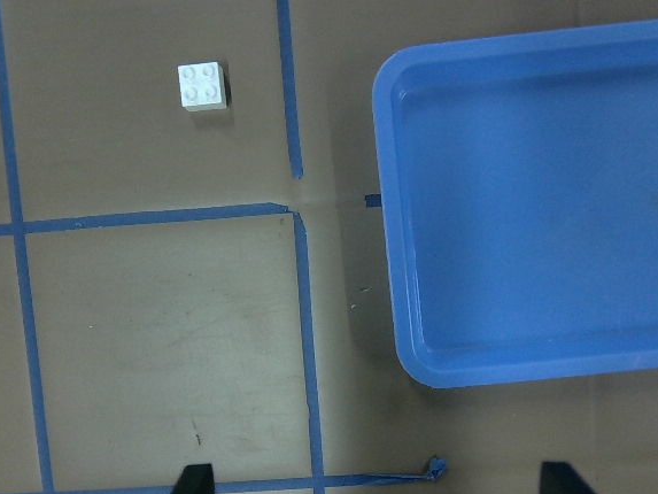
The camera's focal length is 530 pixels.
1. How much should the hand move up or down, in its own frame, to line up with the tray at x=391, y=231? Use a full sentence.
On the wrist cam picture, the tray at x=391, y=231 is away from where the fingers aim, vertically, by 6.4 cm up.
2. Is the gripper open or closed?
The gripper is open.
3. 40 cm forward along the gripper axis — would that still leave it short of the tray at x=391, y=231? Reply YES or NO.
NO
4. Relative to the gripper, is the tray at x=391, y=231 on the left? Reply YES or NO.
NO
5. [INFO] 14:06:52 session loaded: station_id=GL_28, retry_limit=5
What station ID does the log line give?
The station ID is GL_28.
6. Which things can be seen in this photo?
Toy brick, plastic tray, tape lines, gripper fingertips
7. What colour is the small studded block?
The small studded block is white.
